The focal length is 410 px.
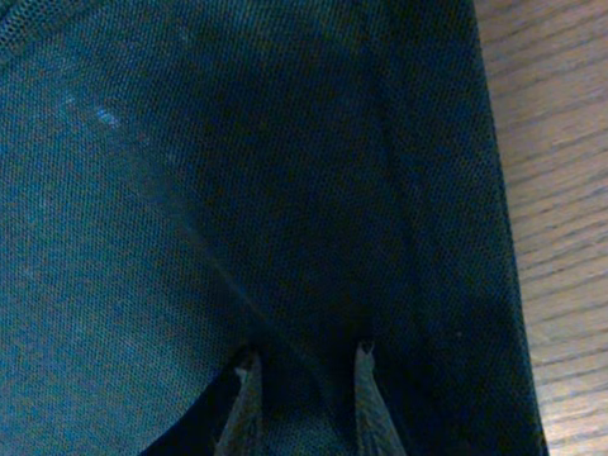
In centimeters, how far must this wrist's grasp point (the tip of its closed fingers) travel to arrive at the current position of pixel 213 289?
2.9

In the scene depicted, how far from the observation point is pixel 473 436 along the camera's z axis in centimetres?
9.6

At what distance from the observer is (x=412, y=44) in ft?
0.269

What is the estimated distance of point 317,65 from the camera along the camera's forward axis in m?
0.084

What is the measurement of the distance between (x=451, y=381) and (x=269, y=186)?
0.061m

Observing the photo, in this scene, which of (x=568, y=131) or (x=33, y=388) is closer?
(x=568, y=131)

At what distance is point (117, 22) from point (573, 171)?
10.1cm

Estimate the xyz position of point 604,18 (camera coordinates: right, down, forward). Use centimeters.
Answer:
(6.0, -4.2, 8.0)

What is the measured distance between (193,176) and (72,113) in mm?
30

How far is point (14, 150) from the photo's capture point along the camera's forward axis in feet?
0.304

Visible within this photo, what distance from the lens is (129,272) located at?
97mm

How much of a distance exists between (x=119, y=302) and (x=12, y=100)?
0.051 metres

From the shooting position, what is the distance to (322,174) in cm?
8.9

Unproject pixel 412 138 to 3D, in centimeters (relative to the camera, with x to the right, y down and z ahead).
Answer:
(2.3, -1.9, 8.6)

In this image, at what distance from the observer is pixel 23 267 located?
0.326ft

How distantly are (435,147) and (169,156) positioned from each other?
2.24 inches

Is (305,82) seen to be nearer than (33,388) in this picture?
Yes

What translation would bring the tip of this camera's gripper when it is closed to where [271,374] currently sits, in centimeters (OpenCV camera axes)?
(-0.8, 0.1, 0.4)

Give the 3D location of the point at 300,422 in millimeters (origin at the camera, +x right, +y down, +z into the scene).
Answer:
(-1, 48, 101)

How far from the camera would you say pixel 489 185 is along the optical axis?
86mm

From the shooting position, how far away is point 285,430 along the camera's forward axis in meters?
0.101

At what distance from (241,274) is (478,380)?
0.059 meters

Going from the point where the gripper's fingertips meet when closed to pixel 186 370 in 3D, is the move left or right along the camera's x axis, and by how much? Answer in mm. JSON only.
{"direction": "left", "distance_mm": 29}
